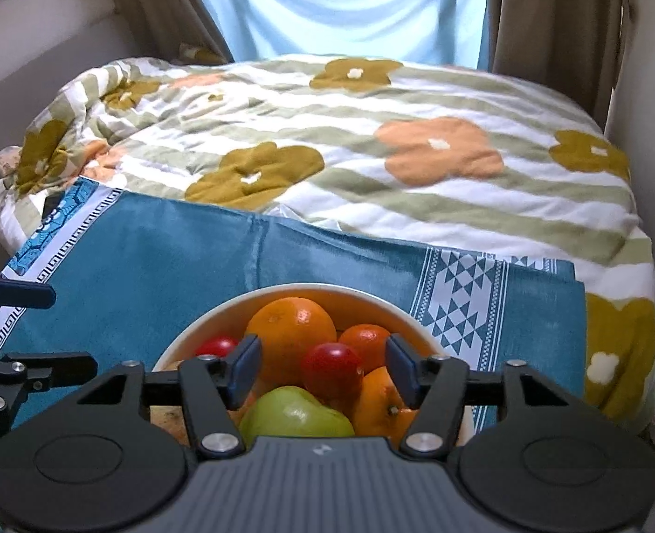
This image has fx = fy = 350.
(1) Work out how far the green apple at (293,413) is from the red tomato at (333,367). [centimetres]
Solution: 3.6 cm.
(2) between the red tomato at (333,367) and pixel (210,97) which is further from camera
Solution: Pixel (210,97).
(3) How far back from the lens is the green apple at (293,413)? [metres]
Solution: 0.141 m.
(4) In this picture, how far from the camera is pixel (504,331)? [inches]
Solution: 9.0 in.
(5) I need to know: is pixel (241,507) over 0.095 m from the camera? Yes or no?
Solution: No.
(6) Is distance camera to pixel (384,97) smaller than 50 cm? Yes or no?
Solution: No.
